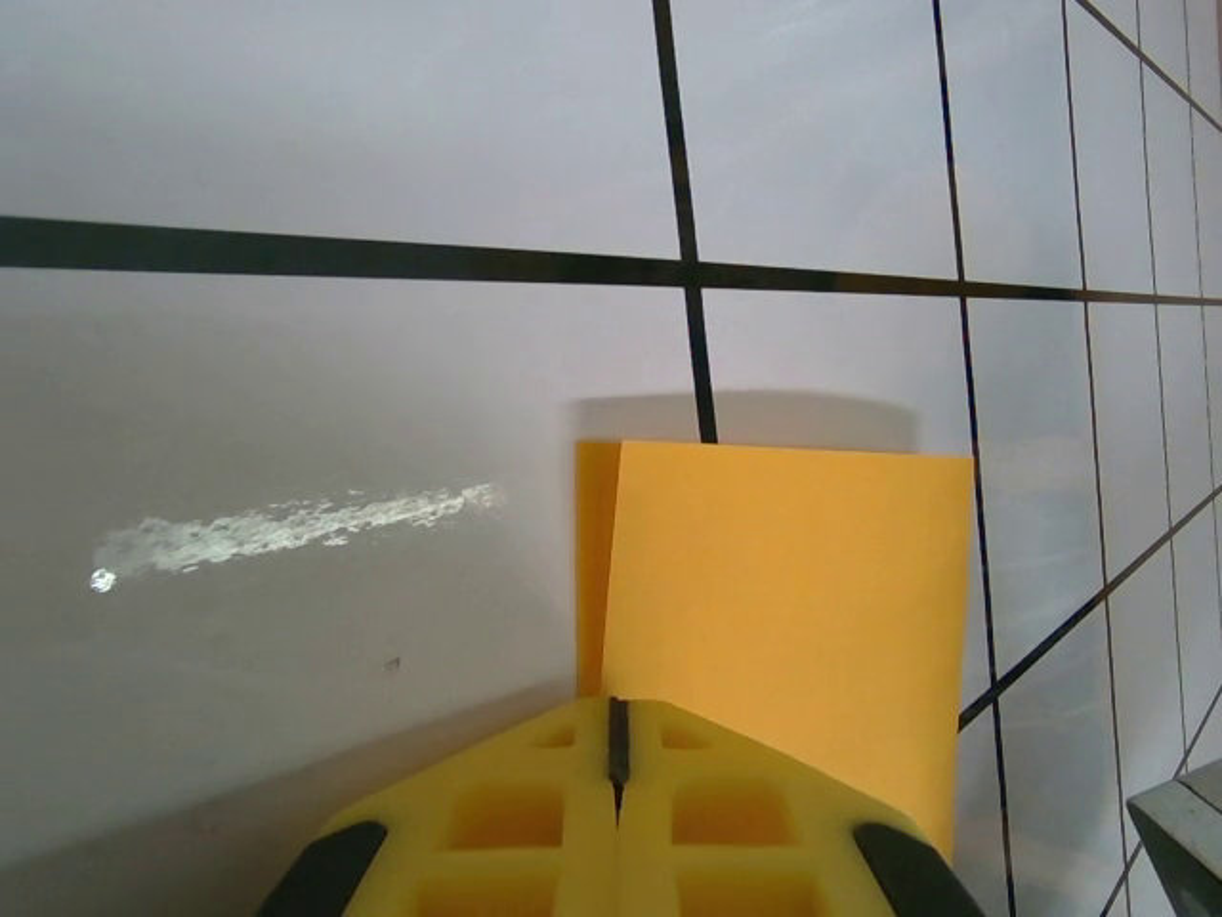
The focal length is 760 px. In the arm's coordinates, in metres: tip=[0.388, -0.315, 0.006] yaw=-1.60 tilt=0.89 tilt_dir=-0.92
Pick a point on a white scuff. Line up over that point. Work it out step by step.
White scuff: at (159, 545)
Spot straight below the gripper: (588, 728)
Offset right in the image ~ -0.050 m
Offset up in the image ~ 0.026 m
Image right, in the arm's axes = (cos(yaw), sin(yaw)) = (cos(-1.60), sin(-1.60)) = (-0.029, -1.000)
Image up, in the arm's axes = (-sin(yaw), cos(yaw)) = (1.000, -0.029)
Move = offset right * image right + offset up * image up = -0.050 * (-0.029, -1.000) + 0.026 * (1.000, -0.029) = (0.027, 0.049) m
Target = tip + move = (0.388, -0.315) + (0.027, 0.049) = (0.415, -0.266) m
Distance to move = sqrt(0.027**2 + 0.049**2) = 0.056 m
Lined up to begin with (within 0.02 m)? 0.056 >= 0.02, so no
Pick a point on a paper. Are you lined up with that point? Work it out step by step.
Paper: at (787, 583)
Spot straight below the gripper: (588, 728)
Offset right in the image ~ 0.035 m
Offset up in the image ~ 0.017 m
Image right, in the arm's axes = (cos(yaw), sin(yaw)) = (cos(-1.60), sin(-1.60)) = (-0.029, -1.000)
Image up, in the arm's axes = (-sin(yaw), cos(yaw)) = (1.000, -0.029)
Move = offset right * image right + offset up * image up = 0.035 * (-0.029, -1.000) + 0.017 * (1.000, -0.029) = (0.016, -0.035) m
Target = tip + move = (0.388, -0.315) + (0.016, -0.035) = (0.404, -0.350) m
Distance to move = sqrt(0.016**2 + (-0.035)**2) = 0.038 m
Lined up (within 0.02 m)? 0.038 >= 0.02, so no
